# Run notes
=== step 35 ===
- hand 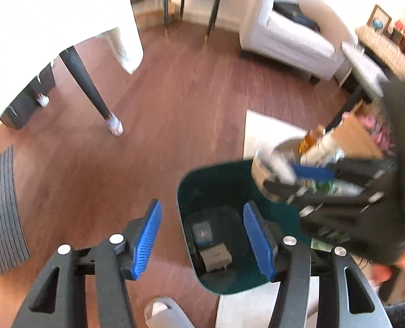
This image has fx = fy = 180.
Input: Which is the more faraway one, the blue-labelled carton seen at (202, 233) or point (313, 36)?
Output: point (313, 36)
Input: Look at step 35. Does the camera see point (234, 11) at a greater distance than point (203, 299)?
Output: yes
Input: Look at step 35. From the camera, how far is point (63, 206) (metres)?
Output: 0.485
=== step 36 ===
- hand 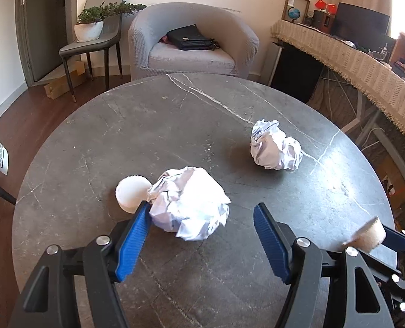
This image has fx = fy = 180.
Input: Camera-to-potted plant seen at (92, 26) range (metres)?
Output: 0.796
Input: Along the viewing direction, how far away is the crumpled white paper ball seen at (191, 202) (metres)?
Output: 0.106
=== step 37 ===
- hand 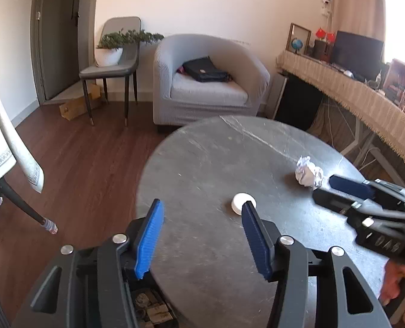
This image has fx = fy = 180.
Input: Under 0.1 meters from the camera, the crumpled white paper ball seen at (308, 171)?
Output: no
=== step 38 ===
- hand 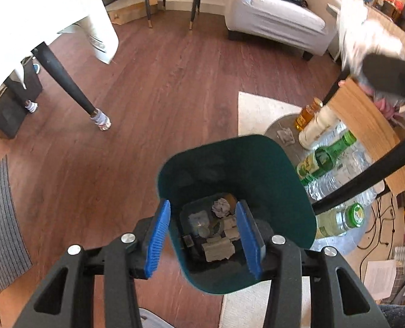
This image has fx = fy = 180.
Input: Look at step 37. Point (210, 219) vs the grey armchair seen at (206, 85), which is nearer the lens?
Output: point (210, 219)
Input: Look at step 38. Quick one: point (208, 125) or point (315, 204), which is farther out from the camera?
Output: point (208, 125)
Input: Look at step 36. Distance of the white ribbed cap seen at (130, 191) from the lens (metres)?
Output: 0.134
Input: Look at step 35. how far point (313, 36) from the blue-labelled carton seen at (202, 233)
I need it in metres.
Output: 1.175
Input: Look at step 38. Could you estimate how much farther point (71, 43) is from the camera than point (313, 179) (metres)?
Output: 0.522
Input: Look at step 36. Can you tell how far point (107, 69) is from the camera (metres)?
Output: 0.979
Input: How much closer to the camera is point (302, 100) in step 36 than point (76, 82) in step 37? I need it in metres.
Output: 0.595
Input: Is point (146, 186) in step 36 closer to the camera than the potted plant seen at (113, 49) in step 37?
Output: yes
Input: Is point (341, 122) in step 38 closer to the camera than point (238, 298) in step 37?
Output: no
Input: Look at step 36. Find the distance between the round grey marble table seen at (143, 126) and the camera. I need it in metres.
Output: 0.200
